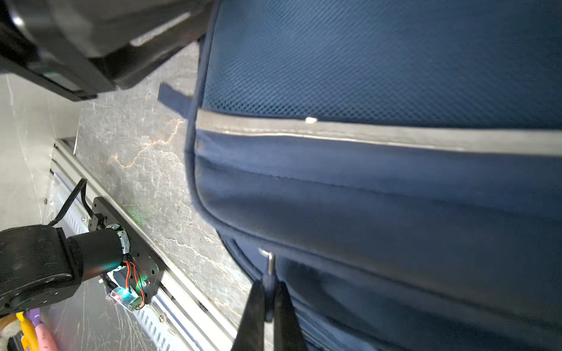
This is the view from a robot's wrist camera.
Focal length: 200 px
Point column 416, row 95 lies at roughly 6.6 centimetres from the camera.
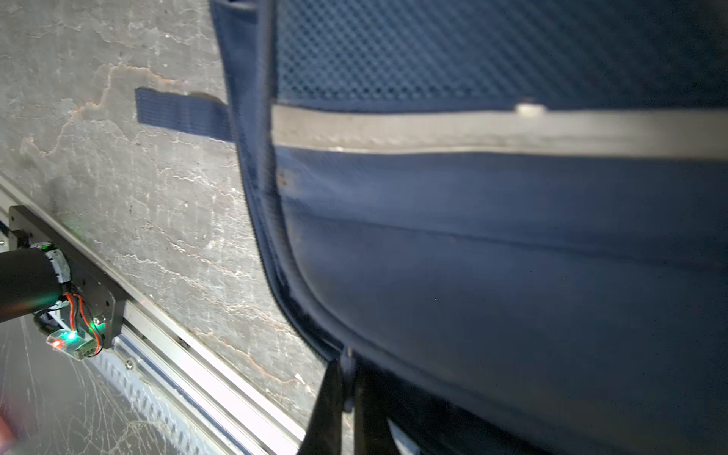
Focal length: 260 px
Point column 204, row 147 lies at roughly 19.4 centimetres from the camera.
